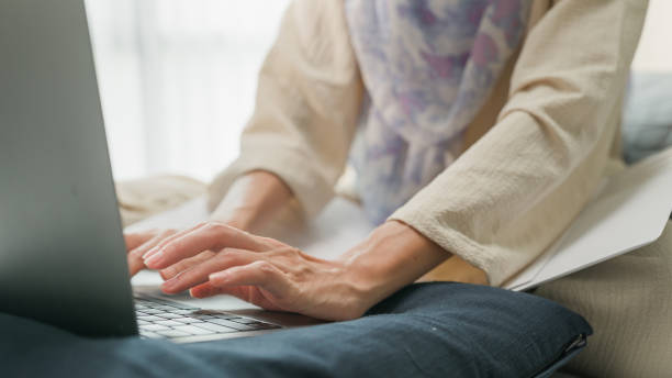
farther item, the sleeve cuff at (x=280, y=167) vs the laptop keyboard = sleeve cuff
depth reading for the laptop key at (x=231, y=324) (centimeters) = 69
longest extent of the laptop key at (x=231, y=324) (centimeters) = 3
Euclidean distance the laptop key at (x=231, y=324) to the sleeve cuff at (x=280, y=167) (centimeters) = 33
